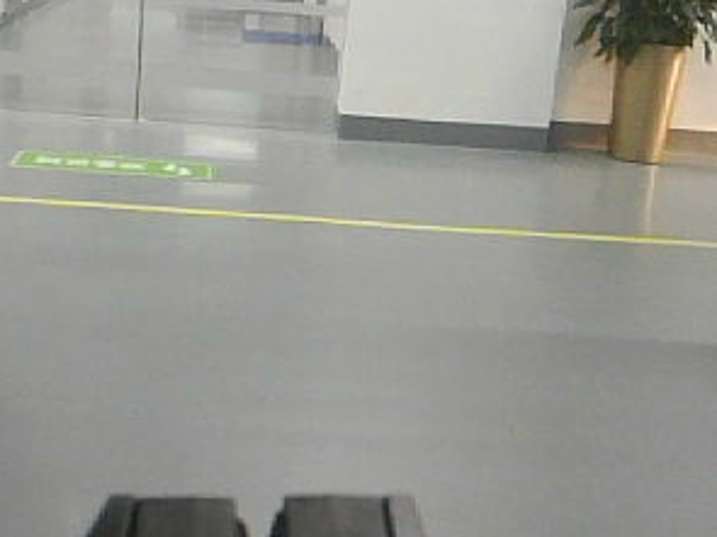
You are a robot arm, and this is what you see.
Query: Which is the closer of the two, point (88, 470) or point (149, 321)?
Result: point (88, 470)
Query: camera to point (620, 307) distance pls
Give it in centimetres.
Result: 338 centimetres
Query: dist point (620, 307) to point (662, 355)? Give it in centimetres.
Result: 35 centimetres
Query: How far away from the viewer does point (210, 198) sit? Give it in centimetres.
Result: 413 centimetres
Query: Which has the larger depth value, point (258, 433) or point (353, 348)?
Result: point (353, 348)
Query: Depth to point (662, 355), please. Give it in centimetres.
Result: 305 centimetres
